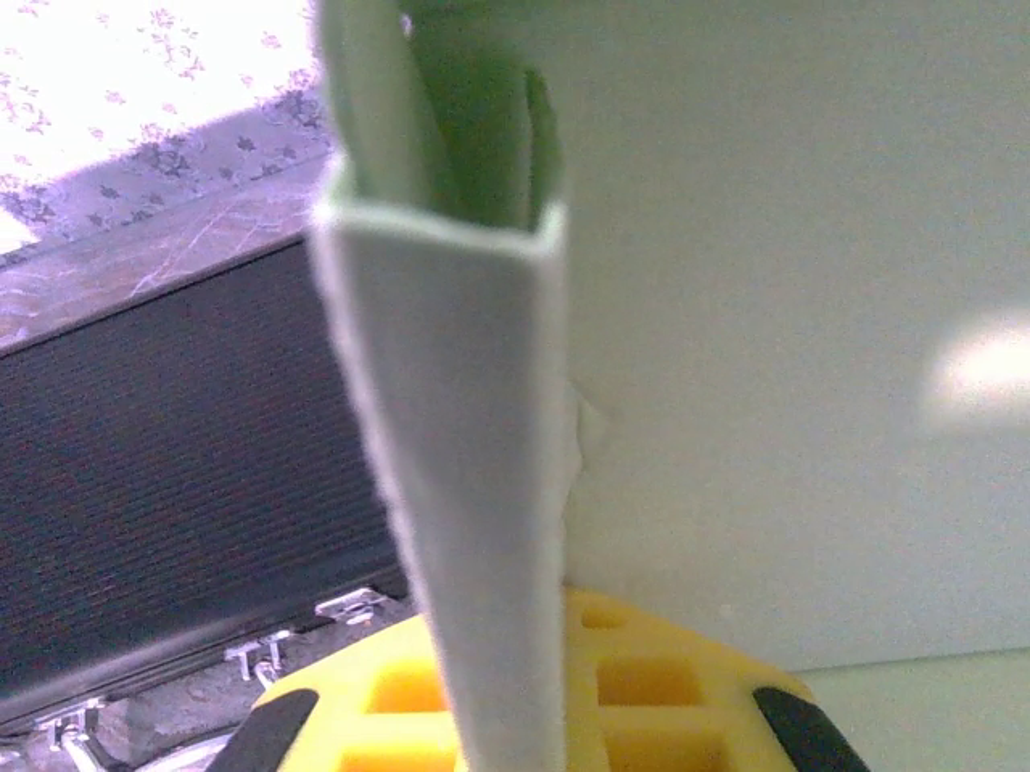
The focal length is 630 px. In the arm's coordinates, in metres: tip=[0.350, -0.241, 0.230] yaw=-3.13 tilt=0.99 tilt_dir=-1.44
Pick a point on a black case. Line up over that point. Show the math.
Black case: at (177, 515)
Where the gripper would land: (531, 624)
Offset right in the image: about -0.187 m
Offset up in the image: about 0.076 m
Image right, in the arm's axes = (cos(yaw), sin(yaw)) = (cos(-3.13), sin(-3.13)) = (-1.000, -0.012)
Image up, in the arm's axes = (-sin(yaw), cos(yaw)) = (0.012, -1.000)
Move = offset right * image right + offset up * image up = -0.187 * (-1.000, -0.012) + 0.076 * (0.012, -1.000) = (0.188, -0.074) m
Target = tip + move = (0.350, -0.241) + (0.188, -0.074) = (0.538, -0.315) m
Length of the move = sqrt(0.188^2 + (-0.074)^2) = 0.202 m
Already lined up (within 0.02 m)? 0.202 >= 0.02, so no
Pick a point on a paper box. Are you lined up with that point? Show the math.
Paper box: at (467, 484)
Where the gripper would land: (531, 624)
Offset right in the image: about 0.006 m, after correcting for the viewing angle (in raw pixels, the point is left of the landing spot)
Offset up in the image: about -0.001 m
Image right, in the arm's axes = (cos(yaw), sin(yaw)) = (cos(-3.13), sin(-3.13)) = (-1.000, -0.012)
Image up, in the arm's axes = (-sin(yaw), cos(yaw)) = (0.012, -1.000)
Move = offset right * image right + offset up * image up = 0.006 * (-1.000, -0.012) + (-0.001) * (0.012, -1.000) = (-0.006, 0.001) m
Target = tip + move = (0.350, -0.241) + (-0.006, 0.001) = (0.344, -0.240) m
Length of the move = sqrt((-0.006)^2 + 0.001^2) = 0.006 m
Lined up (within 0.02 m)? 0.006 < 0.02, so yes
